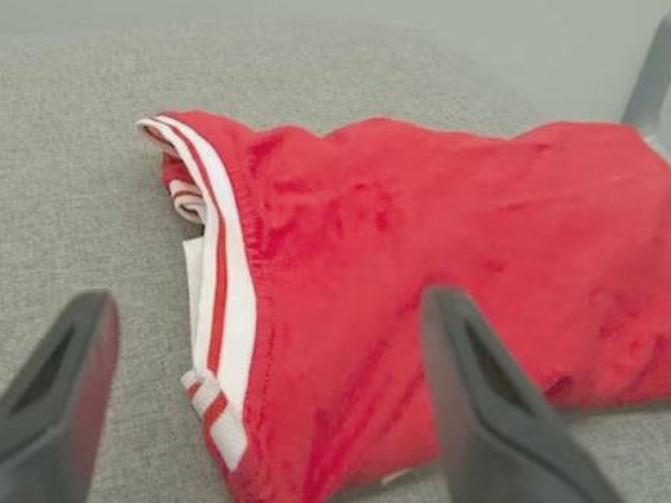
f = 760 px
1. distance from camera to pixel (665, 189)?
Estimated at 303 mm.
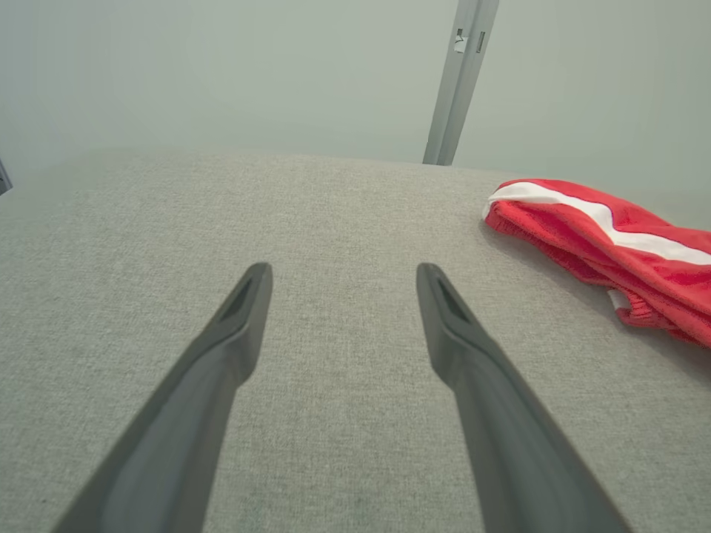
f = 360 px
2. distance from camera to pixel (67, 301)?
Estimated at 224 mm.
